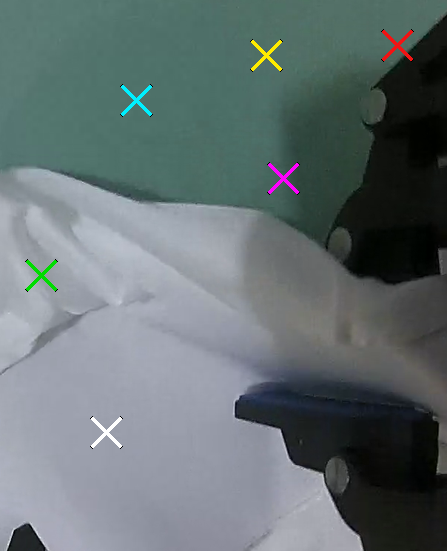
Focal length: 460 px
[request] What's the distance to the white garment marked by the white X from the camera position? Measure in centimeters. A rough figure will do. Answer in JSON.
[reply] {"estimate_cm": 16}
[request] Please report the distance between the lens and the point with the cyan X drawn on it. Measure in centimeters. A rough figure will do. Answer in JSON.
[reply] {"estimate_cm": 16}
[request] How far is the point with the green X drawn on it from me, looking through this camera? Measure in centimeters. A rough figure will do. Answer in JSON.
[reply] {"estimate_cm": 15}
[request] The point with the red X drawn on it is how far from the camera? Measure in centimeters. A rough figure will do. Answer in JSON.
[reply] {"estimate_cm": 13}
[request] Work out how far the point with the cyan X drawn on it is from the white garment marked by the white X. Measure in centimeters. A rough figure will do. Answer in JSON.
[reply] {"estimate_cm": 13}
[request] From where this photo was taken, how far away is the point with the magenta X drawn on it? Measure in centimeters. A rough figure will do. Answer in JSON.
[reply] {"estimate_cm": 15}
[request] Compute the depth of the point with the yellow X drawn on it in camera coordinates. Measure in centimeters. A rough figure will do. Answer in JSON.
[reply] {"estimate_cm": 15}
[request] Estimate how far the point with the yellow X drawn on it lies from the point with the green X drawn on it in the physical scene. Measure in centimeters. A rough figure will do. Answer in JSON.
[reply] {"estimate_cm": 11}
